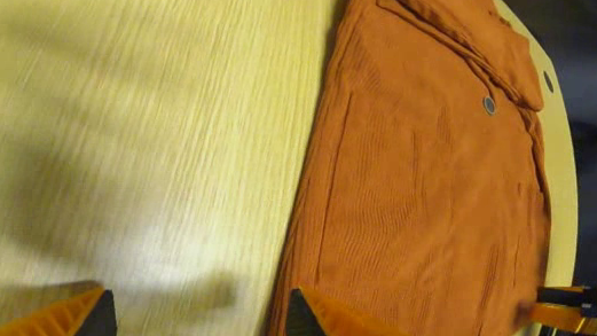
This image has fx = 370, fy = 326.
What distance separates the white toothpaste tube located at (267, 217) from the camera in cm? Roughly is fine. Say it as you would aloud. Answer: No white toothpaste tube in this image
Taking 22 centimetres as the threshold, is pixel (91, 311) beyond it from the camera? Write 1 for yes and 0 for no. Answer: 0
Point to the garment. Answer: (434, 188)
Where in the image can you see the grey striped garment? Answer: Not in view
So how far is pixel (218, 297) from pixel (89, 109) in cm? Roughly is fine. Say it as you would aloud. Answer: Eleven centimetres
